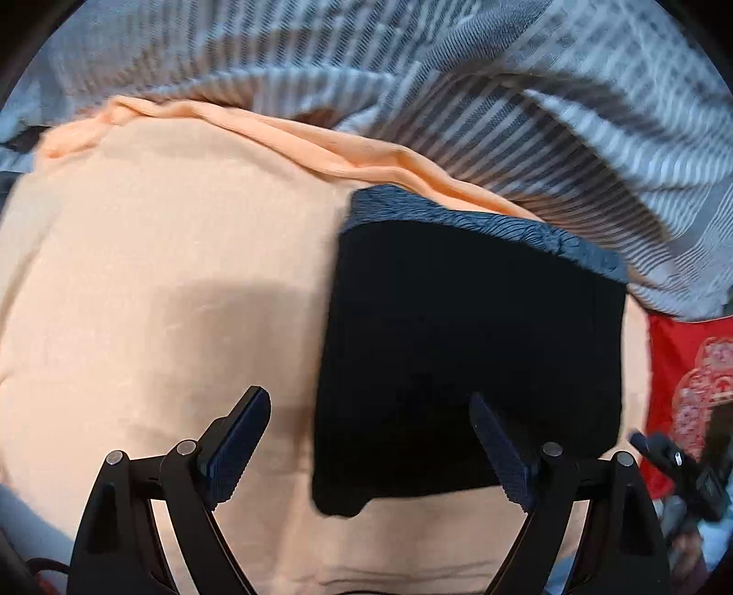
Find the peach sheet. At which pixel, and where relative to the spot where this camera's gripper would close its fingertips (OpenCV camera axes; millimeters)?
[161,298], offset (-141, -42, 23)

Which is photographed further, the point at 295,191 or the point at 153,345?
the point at 295,191

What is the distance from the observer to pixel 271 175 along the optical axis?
18.7 cm

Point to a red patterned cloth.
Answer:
[687, 380]

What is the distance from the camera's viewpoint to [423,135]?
0.189m

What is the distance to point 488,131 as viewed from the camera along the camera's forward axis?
0.562ft

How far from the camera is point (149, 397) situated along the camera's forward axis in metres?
0.141

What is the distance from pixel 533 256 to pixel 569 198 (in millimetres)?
97

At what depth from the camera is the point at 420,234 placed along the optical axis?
0.546 ft

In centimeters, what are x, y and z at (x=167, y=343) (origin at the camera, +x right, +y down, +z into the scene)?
(-13.5, 2.3, 15.2)

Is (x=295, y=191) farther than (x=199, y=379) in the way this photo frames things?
Yes

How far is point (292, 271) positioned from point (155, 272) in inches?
3.98

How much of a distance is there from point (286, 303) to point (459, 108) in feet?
0.618

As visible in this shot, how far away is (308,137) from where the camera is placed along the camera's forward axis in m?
0.179

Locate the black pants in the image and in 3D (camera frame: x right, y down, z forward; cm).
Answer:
[467,348], at (5.9, 2.4, 16.3)

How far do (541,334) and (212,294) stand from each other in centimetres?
22.6

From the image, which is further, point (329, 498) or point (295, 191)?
point (295, 191)

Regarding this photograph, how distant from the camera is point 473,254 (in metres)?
0.168

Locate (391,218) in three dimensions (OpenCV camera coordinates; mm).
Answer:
(12, -56, 170)

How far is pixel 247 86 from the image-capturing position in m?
0.140
